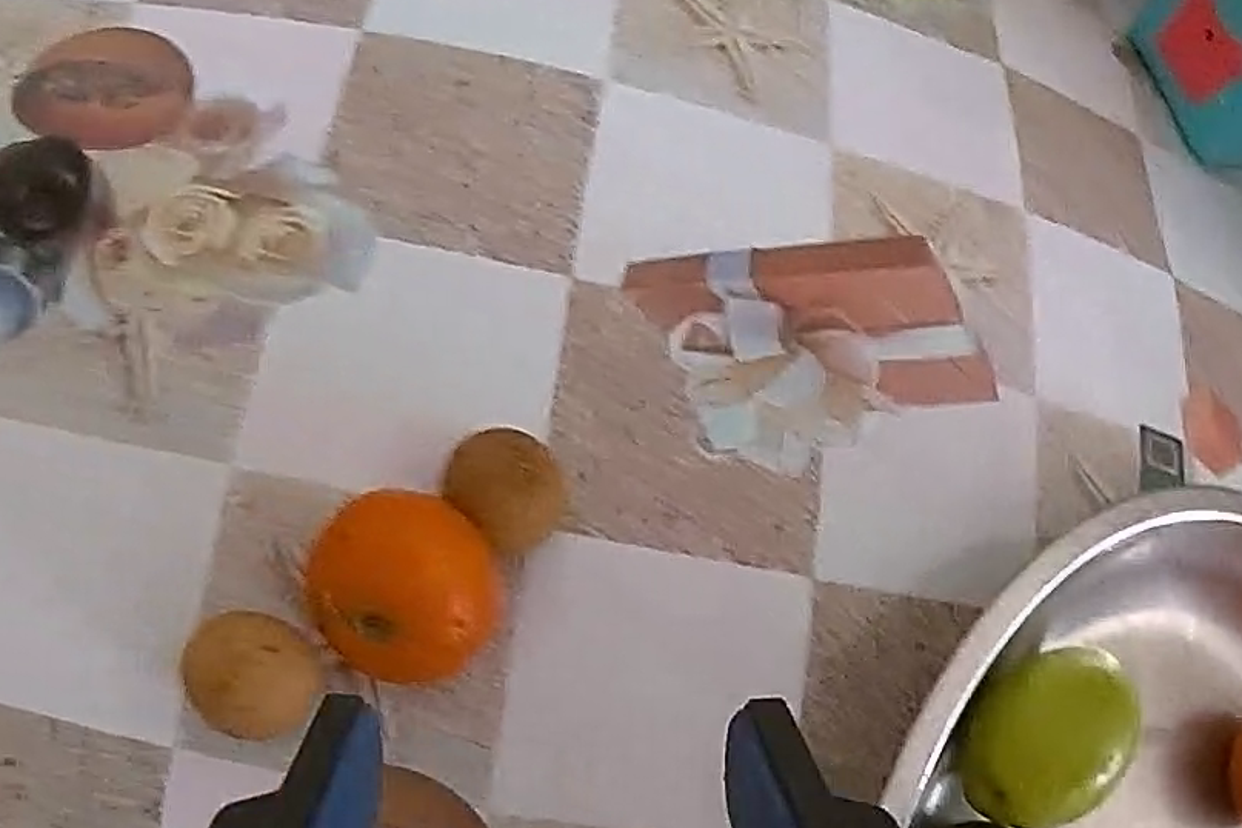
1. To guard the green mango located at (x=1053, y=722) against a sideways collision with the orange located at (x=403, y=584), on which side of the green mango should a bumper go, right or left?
left
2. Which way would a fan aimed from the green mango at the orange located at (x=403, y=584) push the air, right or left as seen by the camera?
left
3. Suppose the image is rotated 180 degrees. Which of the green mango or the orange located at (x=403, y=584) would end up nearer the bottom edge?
the orange
